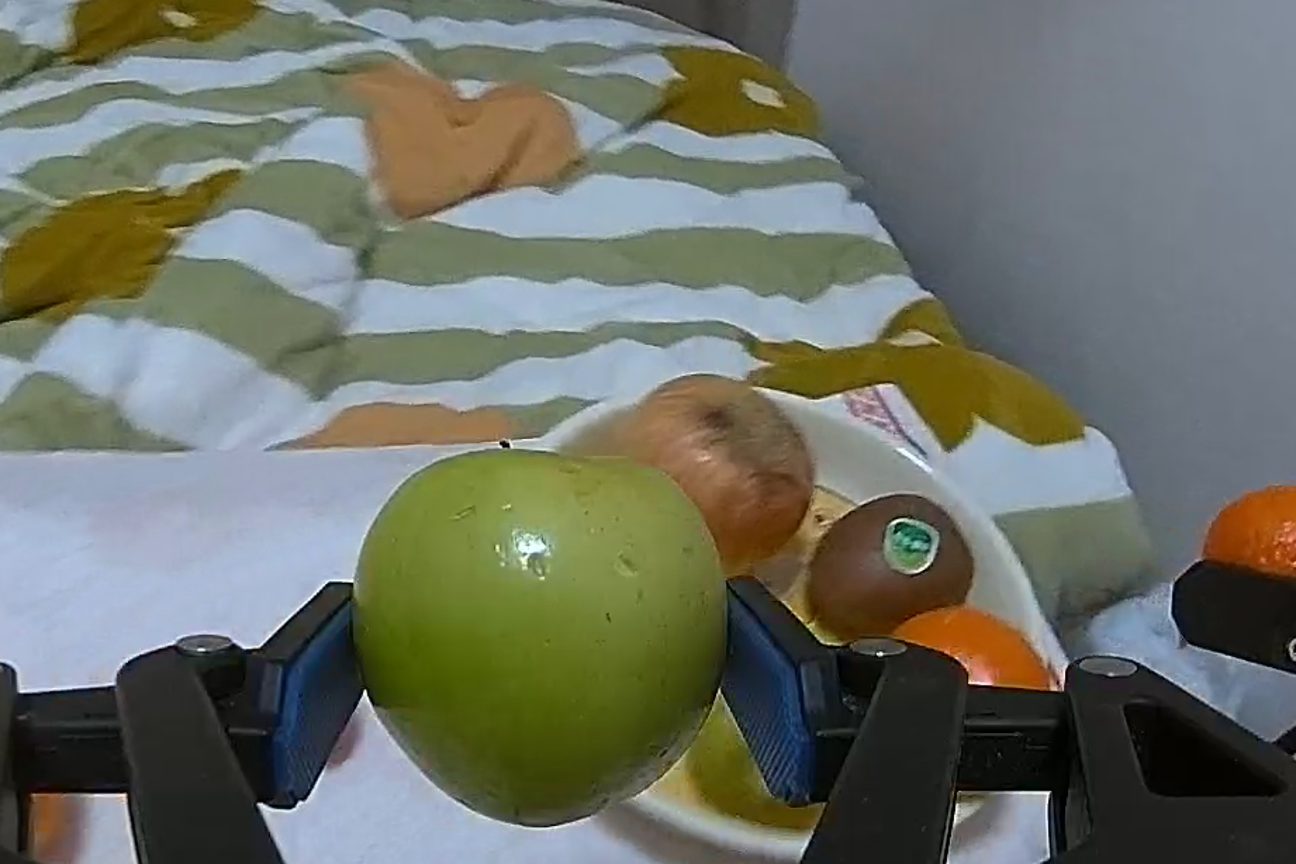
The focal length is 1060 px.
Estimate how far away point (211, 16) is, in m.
1.11
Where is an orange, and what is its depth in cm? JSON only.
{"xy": [1284, 531], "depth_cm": 17.9}
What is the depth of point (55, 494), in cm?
36.5
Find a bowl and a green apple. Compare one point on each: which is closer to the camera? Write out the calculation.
Bowl: pixel (853, 455), depth: about 41.3 cm
Green apple: pixel (541, 601), depth: about 12.0 cm
Depths: 12.0 < 41.3
Closer: green apple
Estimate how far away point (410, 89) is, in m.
0.94
